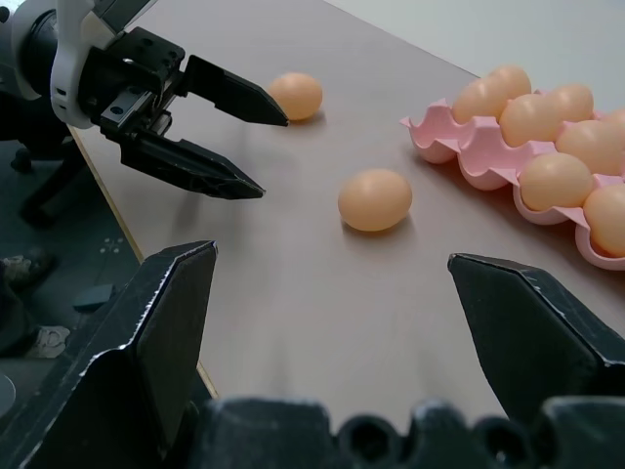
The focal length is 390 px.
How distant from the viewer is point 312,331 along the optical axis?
20.7cm

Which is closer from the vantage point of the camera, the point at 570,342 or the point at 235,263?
the point at 570,342

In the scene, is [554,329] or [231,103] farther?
[231,103]

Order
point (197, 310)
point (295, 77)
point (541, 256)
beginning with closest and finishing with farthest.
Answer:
point (197, 310), point (541, 256), point (295, 77)

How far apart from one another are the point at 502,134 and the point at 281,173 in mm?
168

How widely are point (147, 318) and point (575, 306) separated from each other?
2.85 inches

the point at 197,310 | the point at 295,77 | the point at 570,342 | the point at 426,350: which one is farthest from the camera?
the point at 295,77

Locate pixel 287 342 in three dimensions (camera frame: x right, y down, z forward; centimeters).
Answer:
(-1.1, 5.8, 20.2)

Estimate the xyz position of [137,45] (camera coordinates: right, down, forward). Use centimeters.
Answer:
(-9.9, -10.8, 22.2)

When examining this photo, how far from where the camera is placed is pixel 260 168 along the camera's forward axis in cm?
29.7

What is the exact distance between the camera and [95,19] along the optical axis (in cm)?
19.7

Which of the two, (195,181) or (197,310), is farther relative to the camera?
(195,181)

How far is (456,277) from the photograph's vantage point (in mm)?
101

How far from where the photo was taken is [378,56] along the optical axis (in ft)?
1.437

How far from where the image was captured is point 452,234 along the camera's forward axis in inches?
10.02

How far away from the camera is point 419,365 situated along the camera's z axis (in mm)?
195

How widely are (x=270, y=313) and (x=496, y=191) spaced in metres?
0.191

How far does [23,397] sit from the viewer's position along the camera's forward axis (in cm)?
29.7

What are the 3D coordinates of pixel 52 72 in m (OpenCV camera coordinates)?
(-0.137, -0.085, 0.204)

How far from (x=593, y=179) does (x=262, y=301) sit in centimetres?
21.4

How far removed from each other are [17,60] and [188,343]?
22.2 centimetres

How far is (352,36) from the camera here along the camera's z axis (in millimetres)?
473

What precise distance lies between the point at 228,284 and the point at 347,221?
0.275 ft
